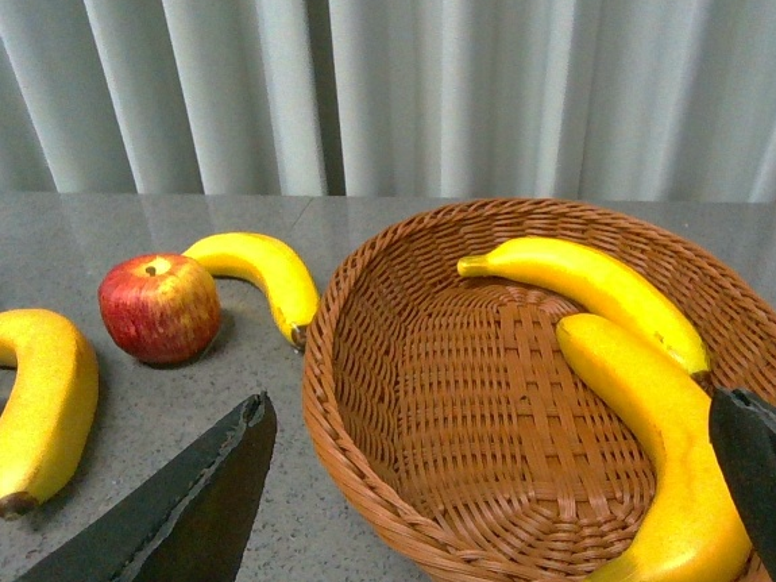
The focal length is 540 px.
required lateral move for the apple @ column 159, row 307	left
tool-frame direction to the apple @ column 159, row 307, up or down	down
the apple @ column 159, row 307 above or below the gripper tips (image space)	above
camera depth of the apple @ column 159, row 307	33.3 cm
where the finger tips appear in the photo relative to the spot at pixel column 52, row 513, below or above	above
